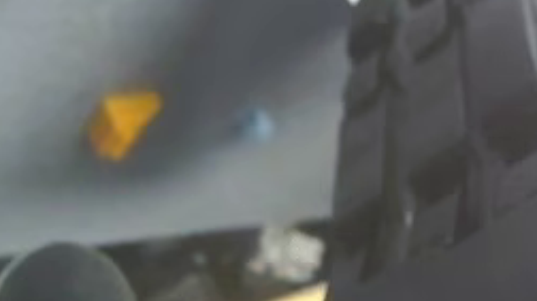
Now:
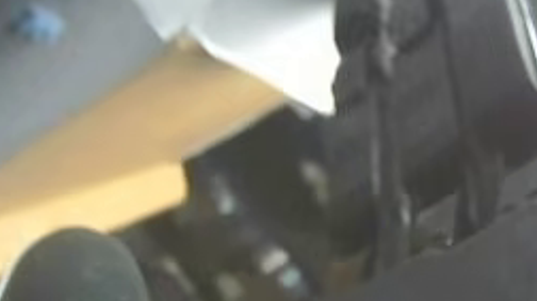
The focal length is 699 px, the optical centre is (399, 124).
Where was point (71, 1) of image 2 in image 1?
[285, 110]
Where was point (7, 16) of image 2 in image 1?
[237, 116]
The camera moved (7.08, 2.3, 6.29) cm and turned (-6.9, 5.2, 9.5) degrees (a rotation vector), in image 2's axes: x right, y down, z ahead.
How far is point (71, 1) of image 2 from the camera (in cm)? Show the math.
Same point in image 1: (285, 110)
Lens distortion: small
Without the rotation = (285, 110) rotated by (6.9, -5.2, -9.5) degrees = (210, 49)
Parallax in x = 210 - 71 = 139 px
Pixels from centre = 210 - 399 = -189 px
Depth = (focal length × move right - pixels from centre × move ahead) / parallax = (699 × 7.08 - (-189) × 6.29) / 139 = (4948.92 - (-1188.81)) / 139 = 6137.73 / 139 = 44.2 cm
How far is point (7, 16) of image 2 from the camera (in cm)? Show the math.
Same point in image 1: (237, 116)
Lens distortion: small
Without the rotation = (237, 116) rotated by (6.9, -5.2, -9.5) degrees = (161, 64)
Parallax in x = 161 - 7 = 154 px
Pixels from centre = 161 - 399 = -238 px
Depth = (focal length × move right - pixels from centre × move ahead) / parallax = (699 × 7.08 - (-238) × 6.29) / 154 = (4948.92 - (-1497.02)) / 154 = 6445.94 / 154 = 41.9 cm
